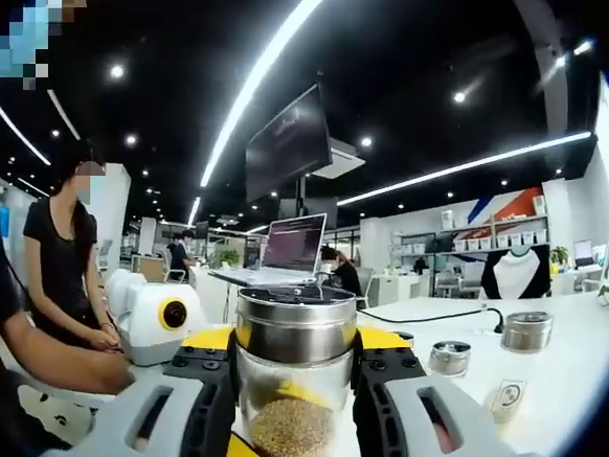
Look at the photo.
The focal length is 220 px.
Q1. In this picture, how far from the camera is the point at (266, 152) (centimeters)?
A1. 97.0 cm.

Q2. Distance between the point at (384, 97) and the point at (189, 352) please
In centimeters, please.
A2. 308.9 cm.

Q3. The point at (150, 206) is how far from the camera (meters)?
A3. 5.365 m.

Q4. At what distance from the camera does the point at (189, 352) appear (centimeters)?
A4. 7.1 cm.

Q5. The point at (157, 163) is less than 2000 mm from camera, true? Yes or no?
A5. No.

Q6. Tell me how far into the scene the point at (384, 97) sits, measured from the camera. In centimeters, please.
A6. 236.9 cm.

